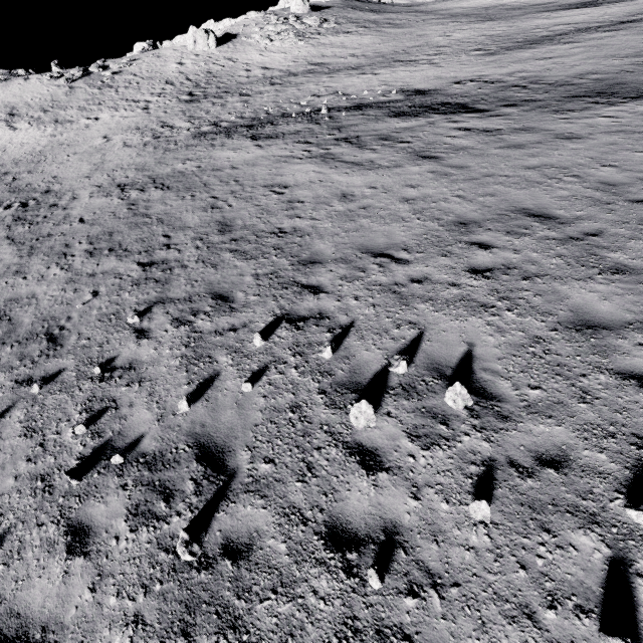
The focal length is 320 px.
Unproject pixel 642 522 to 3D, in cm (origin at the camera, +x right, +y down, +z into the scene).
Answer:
(347, 218, 347)

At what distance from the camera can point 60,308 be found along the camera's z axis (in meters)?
8.78

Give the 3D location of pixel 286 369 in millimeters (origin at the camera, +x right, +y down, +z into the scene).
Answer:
(-639, 880, 5926)

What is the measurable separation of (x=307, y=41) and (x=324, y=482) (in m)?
53.6

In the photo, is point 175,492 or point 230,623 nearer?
point 230,623

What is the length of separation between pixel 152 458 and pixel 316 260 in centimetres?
562

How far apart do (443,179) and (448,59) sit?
23838 millimetres

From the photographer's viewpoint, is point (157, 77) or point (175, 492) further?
point (157, 77)

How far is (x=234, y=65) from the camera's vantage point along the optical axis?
123ft

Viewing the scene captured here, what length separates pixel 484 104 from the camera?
15883 millimetres

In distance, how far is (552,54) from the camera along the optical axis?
21203mm

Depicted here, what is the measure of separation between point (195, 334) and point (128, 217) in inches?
346

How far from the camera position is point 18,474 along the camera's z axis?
208 inches

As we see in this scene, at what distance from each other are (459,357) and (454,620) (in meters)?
3.43

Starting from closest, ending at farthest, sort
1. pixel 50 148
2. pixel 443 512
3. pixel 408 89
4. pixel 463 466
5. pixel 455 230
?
pixel 443 512 → pixel 463 466 → pixel 455 230 → pixel 408 89 → pixel 50 148

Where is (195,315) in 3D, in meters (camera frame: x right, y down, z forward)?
(-2.96, -0.13, 7.55)

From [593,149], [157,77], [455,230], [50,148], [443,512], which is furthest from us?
[157,77]

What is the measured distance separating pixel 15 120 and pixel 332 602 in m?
47.9

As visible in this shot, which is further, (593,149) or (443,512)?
(593,149)

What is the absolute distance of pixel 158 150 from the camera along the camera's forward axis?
20.5m

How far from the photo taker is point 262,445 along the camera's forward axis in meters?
4.91

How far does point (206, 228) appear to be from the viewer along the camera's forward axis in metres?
10.9

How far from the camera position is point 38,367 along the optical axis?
7184 mm
